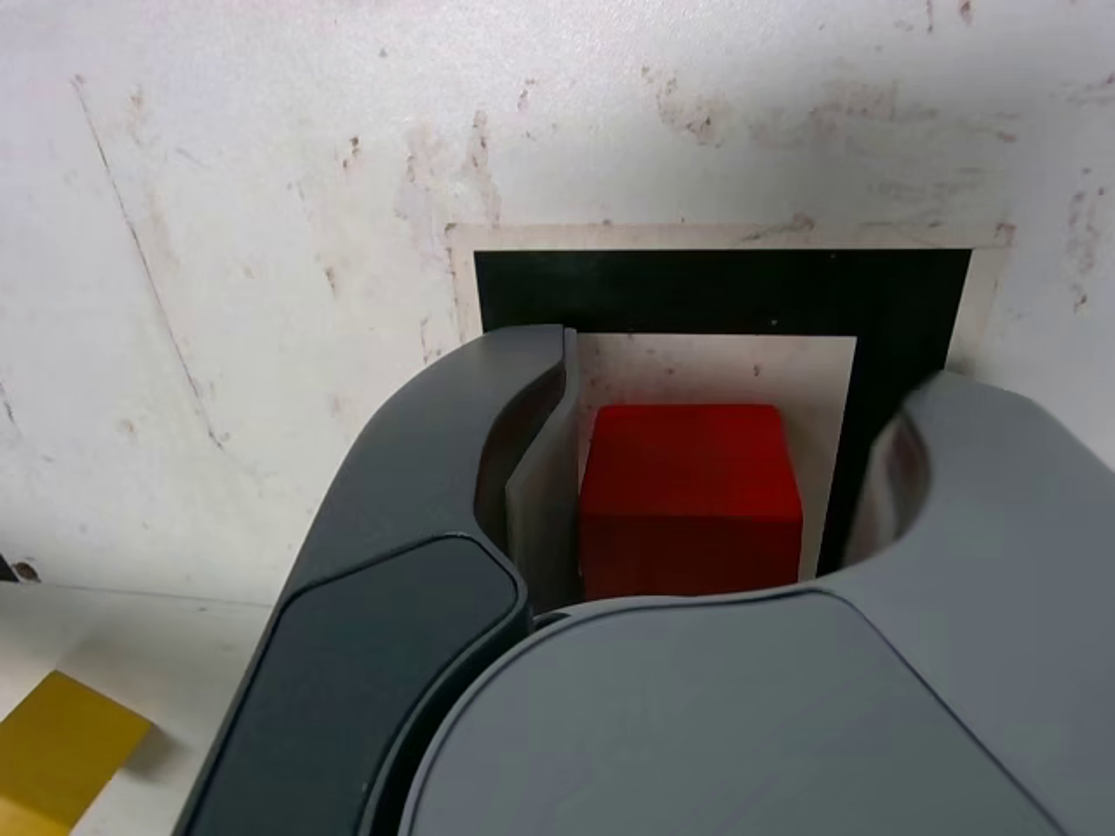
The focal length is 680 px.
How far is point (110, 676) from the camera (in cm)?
24.2
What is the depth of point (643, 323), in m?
0.144
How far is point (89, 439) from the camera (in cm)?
18.7
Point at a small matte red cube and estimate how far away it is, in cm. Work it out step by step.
Position in the image: (690, 504)
Endpoints: (580, 502), (798, 499)
Span in the image = √((798 - 580)² + (502 - 499)²) = 218 px
Physical span ≈ 3.8 cm
Distance from the camera = focal length × physical span / span in the image = 680 × 3.8 / 218 = 11.9 cm
